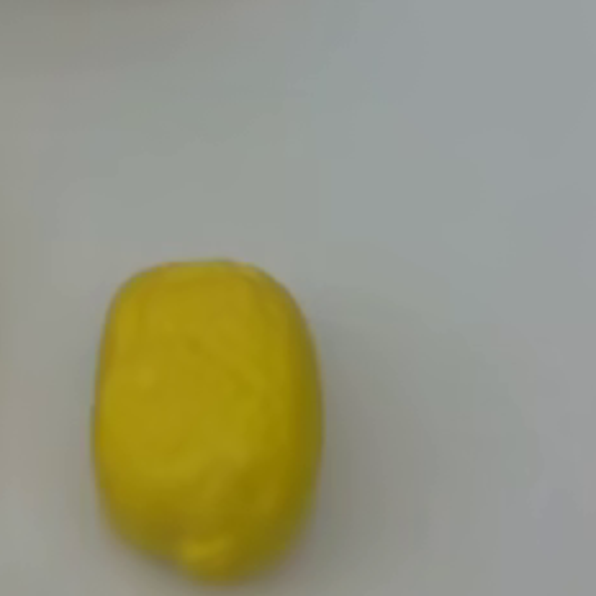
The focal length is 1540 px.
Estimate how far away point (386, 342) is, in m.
0.44
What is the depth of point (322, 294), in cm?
45.6
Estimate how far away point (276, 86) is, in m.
0.51
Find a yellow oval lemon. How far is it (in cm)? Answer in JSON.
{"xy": [209, 381], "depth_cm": 37.3}
